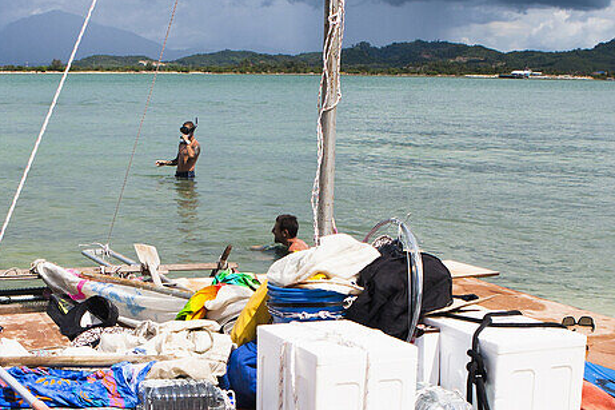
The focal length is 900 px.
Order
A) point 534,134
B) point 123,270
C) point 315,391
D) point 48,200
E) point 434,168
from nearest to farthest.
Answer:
point 315,391 < point 123,270 < point 48,200 < point 434,168 < point 534,134

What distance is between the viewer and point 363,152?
41062mm

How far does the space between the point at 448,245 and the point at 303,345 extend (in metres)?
15.2

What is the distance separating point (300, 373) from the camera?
479 cm

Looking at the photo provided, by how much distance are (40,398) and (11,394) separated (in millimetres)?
190

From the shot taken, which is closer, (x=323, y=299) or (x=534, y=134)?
(x=323, y=299)

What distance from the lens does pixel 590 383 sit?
6.11 m

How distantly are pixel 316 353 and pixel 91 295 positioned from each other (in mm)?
4084

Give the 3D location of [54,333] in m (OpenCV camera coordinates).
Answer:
(-2.29, 1.15, 7.89)

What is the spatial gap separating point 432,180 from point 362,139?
56.0 ft

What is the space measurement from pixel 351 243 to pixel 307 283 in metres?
0.52

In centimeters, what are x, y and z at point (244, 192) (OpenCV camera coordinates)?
(-194, -34, 2765)

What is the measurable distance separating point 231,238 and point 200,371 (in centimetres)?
1408

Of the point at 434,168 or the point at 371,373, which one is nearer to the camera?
the point at 371,373

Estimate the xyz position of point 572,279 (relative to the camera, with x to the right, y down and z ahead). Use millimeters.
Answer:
(4673, 1380, 16833)

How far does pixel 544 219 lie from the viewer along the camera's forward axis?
24.1 metres

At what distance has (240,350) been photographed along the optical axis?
597 cm

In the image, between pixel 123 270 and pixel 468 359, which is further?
pixel 123 270

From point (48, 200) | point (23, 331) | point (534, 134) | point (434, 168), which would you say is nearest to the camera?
point (23, 331)

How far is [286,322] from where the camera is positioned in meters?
5.84

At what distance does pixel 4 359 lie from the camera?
6.12m

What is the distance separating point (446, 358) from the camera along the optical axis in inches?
222

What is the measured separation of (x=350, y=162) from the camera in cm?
3737
